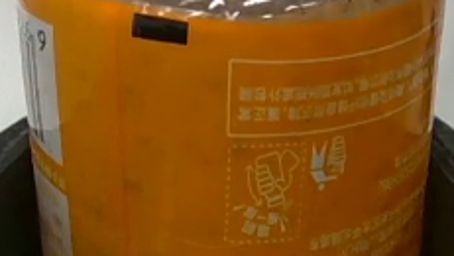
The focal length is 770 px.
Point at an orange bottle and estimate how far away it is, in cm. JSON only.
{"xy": [236, 188], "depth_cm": 9.7}
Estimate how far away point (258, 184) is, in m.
0.097
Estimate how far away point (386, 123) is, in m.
0.102
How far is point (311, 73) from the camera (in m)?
0.093
